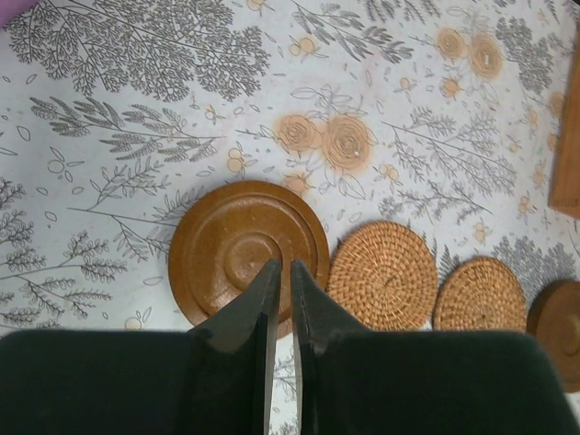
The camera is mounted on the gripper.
Can you tell if the spot at (449, 98) is more than 10 cm away from the camera? Return JSON.
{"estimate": true}
Determine whether the spot at (69, 229) is positioned at a distance of less than 50 cm from the camera. Return JSON.
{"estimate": true}
distance camera the spot at (398, 160)
[centimetres] Return JSON.
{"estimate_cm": 29.0}
Which has more distance from the camera: the spot at (441, 30) or the spot at (250, 219)? Return JSON.
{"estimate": "spot at (441, 30)"}
Is the spot at (535, 316) nearer the camera than the spot at (335, 83) is? Return JSON.
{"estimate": false}
need distance the spot at (398, 160) to the spot at (535, 316)
[centimetres] Return JSON.
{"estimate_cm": 20.3}
Report the point-to-point distance between the spot at (441, 30) and the spot at (69, 229). [centimetres] Return JSON.
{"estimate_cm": 32.7}
I'd like to know the distance between the spot at (250, 219) and the spot at (335, 83). [centimetres] Return JSON.
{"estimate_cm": 12.5}
